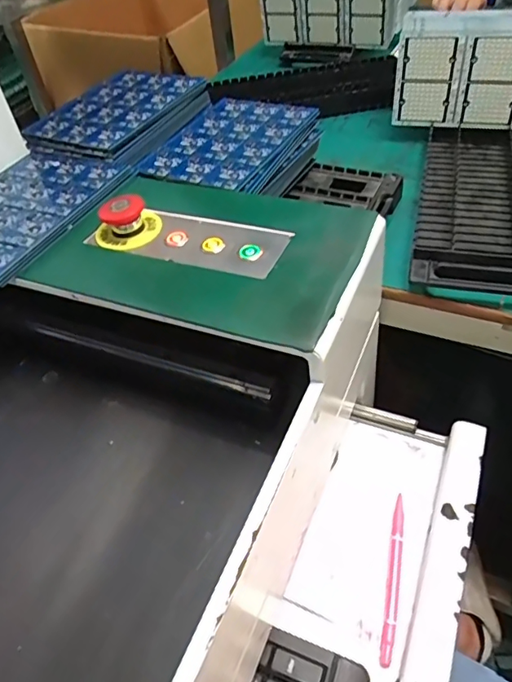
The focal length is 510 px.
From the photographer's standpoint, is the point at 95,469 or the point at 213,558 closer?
the point at 213,558

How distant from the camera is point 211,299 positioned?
373 millimetres

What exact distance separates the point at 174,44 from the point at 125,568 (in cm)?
118.2

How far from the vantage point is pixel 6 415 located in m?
0.46

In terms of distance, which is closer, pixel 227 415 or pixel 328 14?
pixel 227 415

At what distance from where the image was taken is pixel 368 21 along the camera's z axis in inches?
36.30

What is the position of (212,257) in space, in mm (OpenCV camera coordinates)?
(-36, -68, 416)

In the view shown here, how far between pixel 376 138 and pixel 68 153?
0.45 m

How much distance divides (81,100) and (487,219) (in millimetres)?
514

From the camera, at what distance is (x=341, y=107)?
79.3cm

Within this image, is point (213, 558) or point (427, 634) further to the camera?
point (427, 634)

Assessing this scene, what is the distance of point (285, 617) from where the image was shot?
0.42m

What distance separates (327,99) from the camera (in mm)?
787

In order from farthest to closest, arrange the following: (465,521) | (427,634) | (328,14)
(328,14)
(465,521)
(427,634)

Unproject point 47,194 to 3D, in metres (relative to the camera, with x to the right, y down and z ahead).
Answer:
(-0.204, -0.144, 0.496)

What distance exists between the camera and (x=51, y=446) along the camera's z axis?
43.0cm

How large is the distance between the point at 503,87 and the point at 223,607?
684mm

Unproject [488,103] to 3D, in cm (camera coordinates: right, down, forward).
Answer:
(30.7, -31.3, 65.4)

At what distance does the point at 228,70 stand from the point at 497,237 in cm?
77.5

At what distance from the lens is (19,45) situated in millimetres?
1282

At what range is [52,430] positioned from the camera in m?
0.44

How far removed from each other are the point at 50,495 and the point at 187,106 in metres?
0.47

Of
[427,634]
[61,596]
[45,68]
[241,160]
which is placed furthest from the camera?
[45,68]
